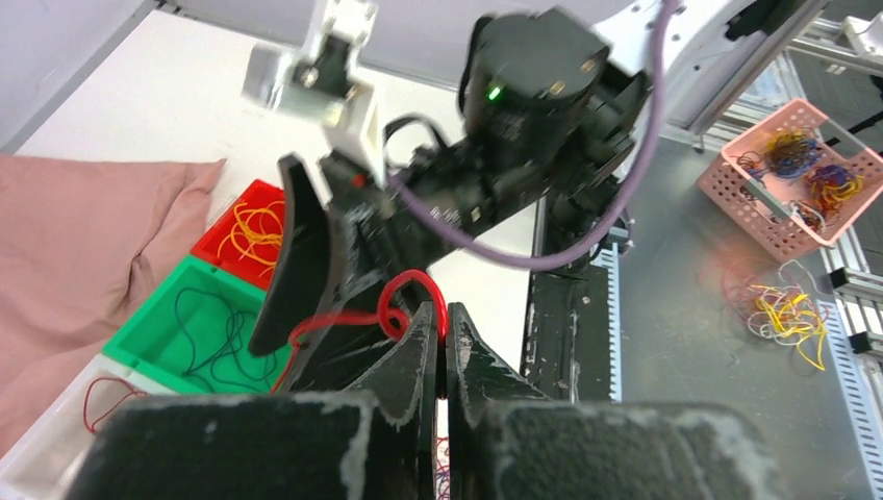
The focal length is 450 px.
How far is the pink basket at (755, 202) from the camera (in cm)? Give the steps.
True size ≈ 21.7 cm
Edges: (746, 132), (848, 226)
Apparent size = √((848 − 746)² + (226 − 132)²) = 139 px
Distance from the camera = focal length × true size / apparent size = 450 × 21.7 / 139 = 70.3 cm
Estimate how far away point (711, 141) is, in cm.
86.2
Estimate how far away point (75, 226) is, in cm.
52.9
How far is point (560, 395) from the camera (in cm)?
55.4
